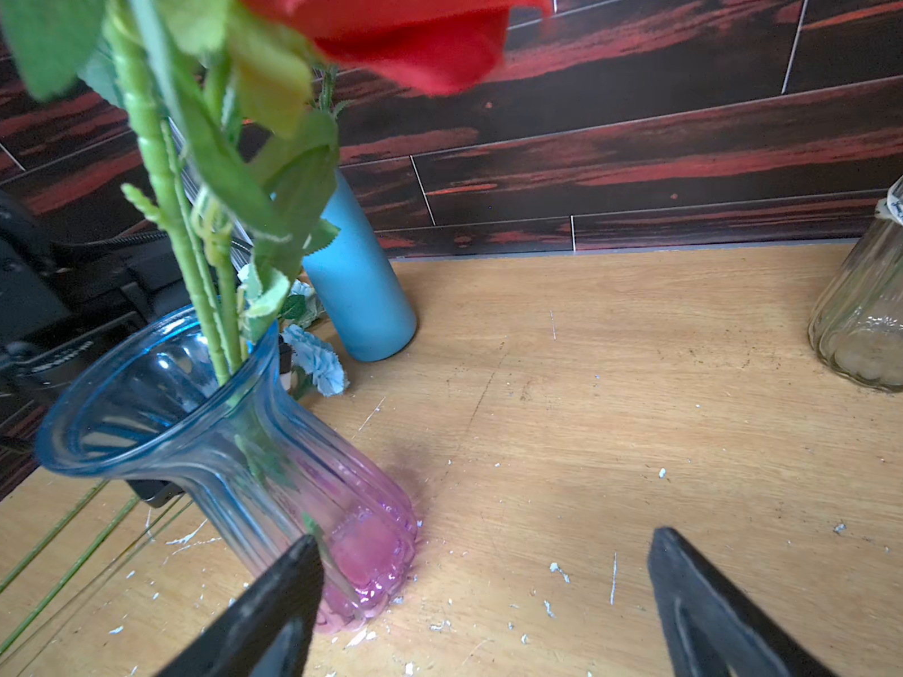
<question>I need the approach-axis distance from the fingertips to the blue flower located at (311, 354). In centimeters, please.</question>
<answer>27.2 centimeters.</answer>
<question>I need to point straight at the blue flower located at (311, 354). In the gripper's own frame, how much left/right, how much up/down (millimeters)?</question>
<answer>172 millimeters left / 99 millimeters down.</answer>
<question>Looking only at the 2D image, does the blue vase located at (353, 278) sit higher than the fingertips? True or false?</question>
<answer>True.</answer>
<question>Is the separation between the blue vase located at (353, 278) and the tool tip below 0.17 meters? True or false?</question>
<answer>False.</answer>
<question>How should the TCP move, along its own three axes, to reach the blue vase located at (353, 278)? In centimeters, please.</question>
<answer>14.4 centimeters left / 4.9 centimeters down / 34.6 centimeters forward.</answer>
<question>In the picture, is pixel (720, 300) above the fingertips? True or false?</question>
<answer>True.</answer>
